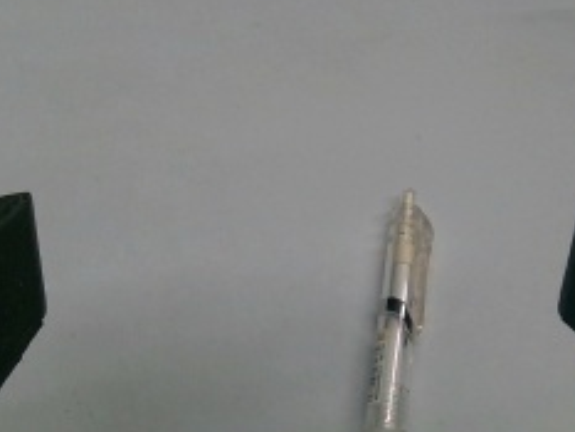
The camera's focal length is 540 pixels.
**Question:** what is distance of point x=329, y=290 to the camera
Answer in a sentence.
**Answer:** Relative to the camera, point x=329, y=290 sits at a depth of 7.4 in.

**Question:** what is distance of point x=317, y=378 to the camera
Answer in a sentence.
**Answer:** Relative to the camera, point x=317, y=378 sits at a depth of 6.6 in.

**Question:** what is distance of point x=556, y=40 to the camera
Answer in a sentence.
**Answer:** Relative to the camera, point x=556, y=40 sits at a depth of 12.8 in.

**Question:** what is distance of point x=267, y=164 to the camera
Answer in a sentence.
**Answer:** Relative to the camera, point x=267, y=164 sits at a depth of 8.6 in.

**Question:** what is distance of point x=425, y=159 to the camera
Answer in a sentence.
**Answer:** Relative to the camera, point x=425, y=159 sits at a depth of 9.4 in.

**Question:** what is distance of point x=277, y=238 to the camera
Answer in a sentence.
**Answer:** Relative to the camera, point x=277, y=238 sits at a depth of 7.8 in.

